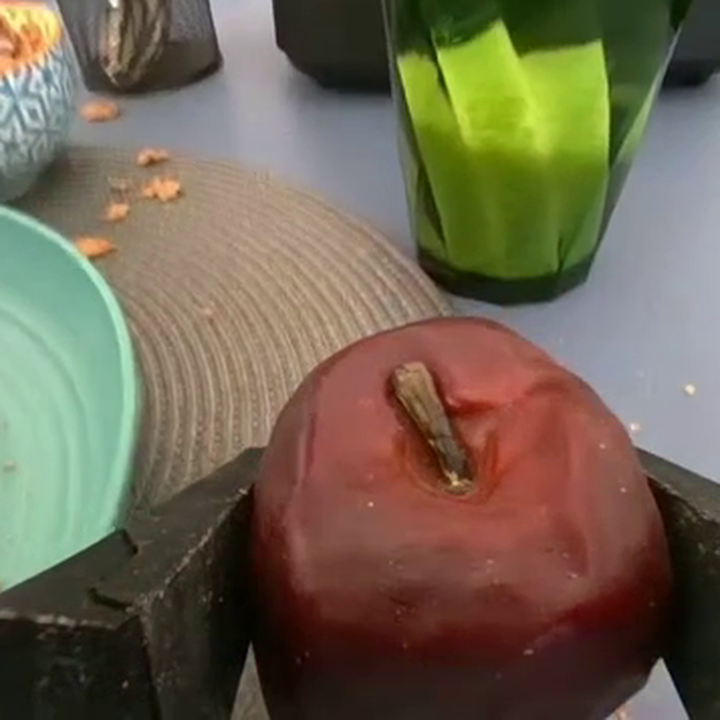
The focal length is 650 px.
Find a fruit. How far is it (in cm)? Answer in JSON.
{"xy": [460, 551], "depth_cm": 7.2}
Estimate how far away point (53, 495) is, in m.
0.153
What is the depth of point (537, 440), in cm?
8.2
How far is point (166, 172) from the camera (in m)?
0.285
